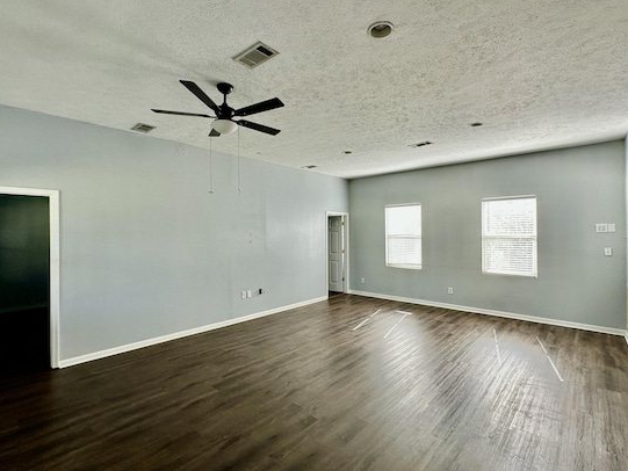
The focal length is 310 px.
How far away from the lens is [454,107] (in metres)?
3.48

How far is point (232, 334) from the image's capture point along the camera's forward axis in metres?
4.77

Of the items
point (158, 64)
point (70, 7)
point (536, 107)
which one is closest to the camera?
point (70, 7)

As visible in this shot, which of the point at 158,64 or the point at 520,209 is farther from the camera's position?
the point at 520,209

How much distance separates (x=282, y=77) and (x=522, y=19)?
1.75 metres

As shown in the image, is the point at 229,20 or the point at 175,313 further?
the point at 175,313

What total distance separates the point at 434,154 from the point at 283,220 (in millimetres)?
3020

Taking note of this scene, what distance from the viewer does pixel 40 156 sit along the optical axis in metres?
3.52

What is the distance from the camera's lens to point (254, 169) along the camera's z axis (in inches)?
228

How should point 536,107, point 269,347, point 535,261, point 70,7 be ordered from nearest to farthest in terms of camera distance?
point 70,7 → point 536,107 → point 269,347 → point 535,261

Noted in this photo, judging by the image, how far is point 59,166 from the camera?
12.0 ft

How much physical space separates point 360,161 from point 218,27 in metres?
4.23

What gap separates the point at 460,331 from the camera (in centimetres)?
490

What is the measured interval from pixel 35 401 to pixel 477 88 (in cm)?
505

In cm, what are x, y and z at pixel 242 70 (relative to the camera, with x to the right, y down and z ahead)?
(-60, -136, 265)

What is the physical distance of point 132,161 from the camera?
4.26 metres

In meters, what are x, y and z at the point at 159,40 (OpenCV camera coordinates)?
(-1.08, -1.36, 2.24)

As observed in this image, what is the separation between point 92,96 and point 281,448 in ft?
12.0

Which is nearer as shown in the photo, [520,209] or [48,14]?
[48,14]

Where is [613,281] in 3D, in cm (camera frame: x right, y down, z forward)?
(445, 69, 474)

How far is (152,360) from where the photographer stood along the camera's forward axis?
3791 millimetres

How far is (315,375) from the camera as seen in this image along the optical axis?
3.38m

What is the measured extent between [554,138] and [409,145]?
6.57ft
